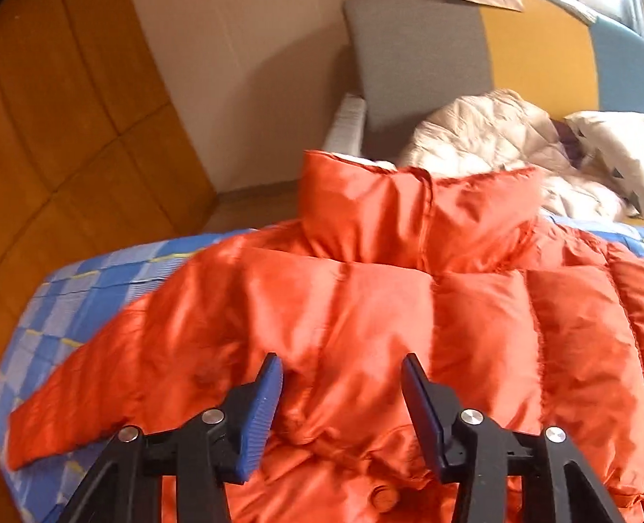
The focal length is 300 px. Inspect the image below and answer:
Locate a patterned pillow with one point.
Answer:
(643,168)

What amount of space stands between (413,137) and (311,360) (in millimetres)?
556

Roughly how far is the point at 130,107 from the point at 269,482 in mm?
1374

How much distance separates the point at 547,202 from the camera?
395 millimetres

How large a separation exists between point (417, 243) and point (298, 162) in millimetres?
1197

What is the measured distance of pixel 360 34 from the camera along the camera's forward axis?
62.6 centimetres

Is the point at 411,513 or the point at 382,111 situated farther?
the point at 382,111

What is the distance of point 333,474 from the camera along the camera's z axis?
0.422 ft

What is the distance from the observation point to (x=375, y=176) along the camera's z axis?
23.4 cm

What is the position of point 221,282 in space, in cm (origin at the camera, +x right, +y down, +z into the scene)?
(-8.9, 1.7, 25.0)

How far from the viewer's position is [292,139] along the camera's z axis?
48.11 inches

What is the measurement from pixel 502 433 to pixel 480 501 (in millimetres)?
25

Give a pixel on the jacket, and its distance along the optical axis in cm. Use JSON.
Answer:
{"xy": [389, 312], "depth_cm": 16.5}

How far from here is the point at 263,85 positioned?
1.058 metres

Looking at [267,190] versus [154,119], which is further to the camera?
[267,190]

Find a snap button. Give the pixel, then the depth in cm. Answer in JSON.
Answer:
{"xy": [384, 499], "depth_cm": 11.9}

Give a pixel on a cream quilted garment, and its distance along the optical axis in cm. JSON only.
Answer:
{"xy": [485, 130], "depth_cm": 52.6}

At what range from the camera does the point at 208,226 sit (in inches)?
55.56

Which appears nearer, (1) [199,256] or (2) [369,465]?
(2) [369,465]

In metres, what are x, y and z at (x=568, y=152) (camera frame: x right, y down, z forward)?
(0.611, -0.297, 0.515)

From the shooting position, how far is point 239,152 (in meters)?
1.327
